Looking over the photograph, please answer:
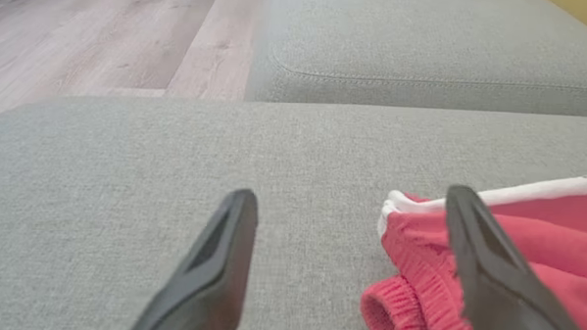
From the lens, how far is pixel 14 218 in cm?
28.9

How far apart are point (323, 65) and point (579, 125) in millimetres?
298

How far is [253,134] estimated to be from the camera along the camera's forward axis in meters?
0.368

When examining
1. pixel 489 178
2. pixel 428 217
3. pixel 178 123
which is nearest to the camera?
pixel 428 217

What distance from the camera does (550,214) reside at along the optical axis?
0.222 m

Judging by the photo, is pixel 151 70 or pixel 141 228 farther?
pixel 151 70

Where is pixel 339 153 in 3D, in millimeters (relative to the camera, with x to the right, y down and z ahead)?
(33, -9, 340)

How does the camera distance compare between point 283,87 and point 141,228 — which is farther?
point 283,87

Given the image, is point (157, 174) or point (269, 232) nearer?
point (269, 232)

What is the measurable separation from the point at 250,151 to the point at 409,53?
0.329 metres

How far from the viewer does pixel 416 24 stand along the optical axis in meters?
0.641

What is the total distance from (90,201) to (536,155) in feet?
0.997

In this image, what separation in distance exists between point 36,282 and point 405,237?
0.180 m

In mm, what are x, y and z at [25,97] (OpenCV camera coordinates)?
(-641, -164, 1217)

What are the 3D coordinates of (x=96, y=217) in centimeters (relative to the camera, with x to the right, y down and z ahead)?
(-11.1, 3.0, 28.6)

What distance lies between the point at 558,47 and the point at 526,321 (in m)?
0.662

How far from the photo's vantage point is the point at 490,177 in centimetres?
30.8

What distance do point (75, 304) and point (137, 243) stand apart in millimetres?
44

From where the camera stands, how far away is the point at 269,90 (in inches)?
23.69

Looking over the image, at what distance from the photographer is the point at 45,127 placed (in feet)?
1.275

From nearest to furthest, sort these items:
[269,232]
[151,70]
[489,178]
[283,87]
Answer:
[269,232]
[489,178]
[283,87]
[151,70]

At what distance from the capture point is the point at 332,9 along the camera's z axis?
27.38 inches

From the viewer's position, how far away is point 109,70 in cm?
137.4
